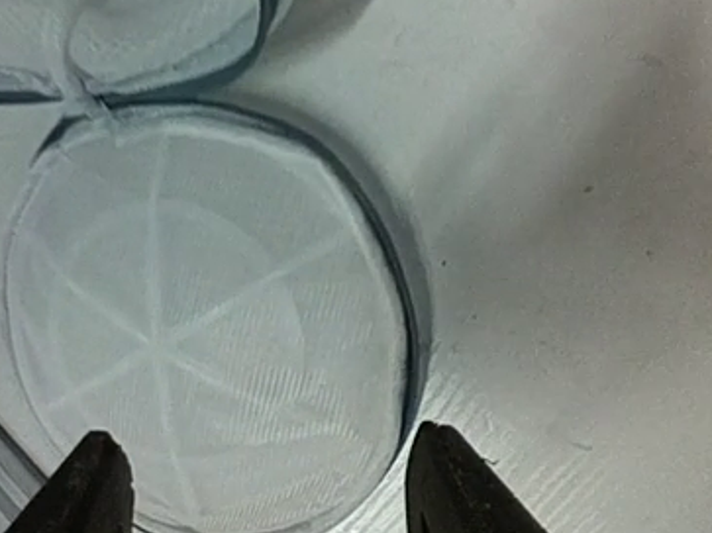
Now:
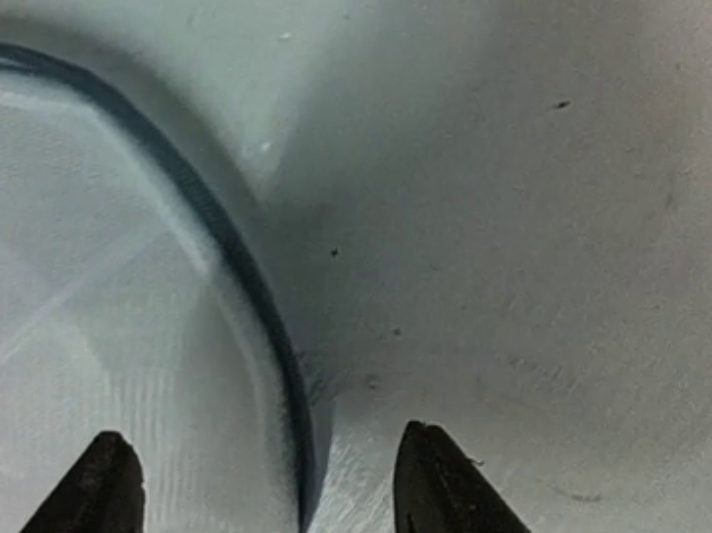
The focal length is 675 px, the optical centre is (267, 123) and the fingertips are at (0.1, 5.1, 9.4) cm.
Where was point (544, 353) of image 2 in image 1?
[562, 341]
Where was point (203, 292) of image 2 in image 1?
[369, 281]
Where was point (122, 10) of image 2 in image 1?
[334, 102]
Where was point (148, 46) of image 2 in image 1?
[348, 127]
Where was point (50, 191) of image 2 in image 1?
[282, 207]
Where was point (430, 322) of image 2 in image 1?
[496, 313]
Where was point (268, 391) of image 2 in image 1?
[398, 345]
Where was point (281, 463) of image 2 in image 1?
[396, 393]
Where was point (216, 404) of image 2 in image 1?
[364, 351]
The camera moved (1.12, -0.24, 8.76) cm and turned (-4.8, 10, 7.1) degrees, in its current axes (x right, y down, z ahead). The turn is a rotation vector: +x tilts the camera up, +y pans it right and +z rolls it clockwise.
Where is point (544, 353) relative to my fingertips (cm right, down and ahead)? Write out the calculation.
Match in image 1: (562, 341)
Lens distortion: large, but it mostly cancels out here
Corrected for the turn = (562, 341) rotated by (4.8, -10, -7.1) degrees = (445, 241)
Disparity in y = 241 − 353 = -112 px
Pixels from centre = 241 − 123 = 118 px
Depth = (focal length × move down − pixels from centre × move ahead) ÷ disparity = (675 × (-0.24) − 118 × 8.76) ÷ (-112) = (-162 − 1033.68) ÷ (-112) = -1195.68 ÷ (-112) = 10.7 cm
Right of the camera ≈ 4.8 cm
Down from the camera ≈ 4.0 cm
Offset = (right, down, depth) − fingertips = (4.8, 4.0, 10.7) − (0.1, 5.1, 9.4) = (4.7, -1.1, 1.3) cm
Would closing now pinch that exact spot? no
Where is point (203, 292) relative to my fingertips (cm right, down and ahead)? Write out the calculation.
Match in image 1: (369, 281)
Lens distortion: small
Corrected for the turn = (369, 281) rotated by (4.8, -10, -7.1) degrees = (265, 215)
Disparity in y = 215 − 292 = -77 px
Pixels from centre = 215 − 123 = 92 px
Depth = (focal length × move down − pixels from centre × move ahead) ÷ disparity = (675 × (-0.24) − 92 × 8.76) ÷ (-77) = (-162 − 805.92) ÷ (-77) = -967.92 ÷ (-77) = 12.6 cm
Right of the camera = (x − centre x) × depth ÷ focal length = (203 − 267) × 12.6 ÷ 675 = -1.2 cm
Down from the camera = (y − centre y) × depth ÷ focal length = (292 − 123) × 12.6 ÷ 675 = 3.2 cm
Offset = (right, down, depth) − fingertips = (-1.2, 3.2, 12.6) − (0.1, 5.1, 9.4) = (-1.3, -1.9, 3.2) cm
Would closing now pinch that exact spot? no
